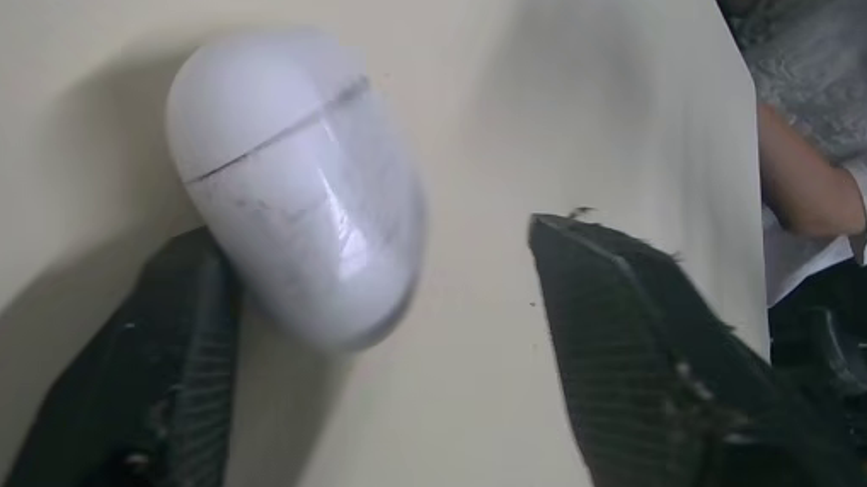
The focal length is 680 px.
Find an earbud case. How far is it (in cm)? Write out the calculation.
Position in the image: (297, 210)
Endpoints: (223, 39), (389, 330)
Size in the image = √((389 − 223)² + (330 − 39)²) = 335 px
True size ≈ 4.3 cm
Depth = focal length × true size / size in the image = 680 × 4.3 / 335 = 8.7 cm
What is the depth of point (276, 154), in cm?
8.1
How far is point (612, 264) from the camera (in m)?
0.078
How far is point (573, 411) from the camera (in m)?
0.088
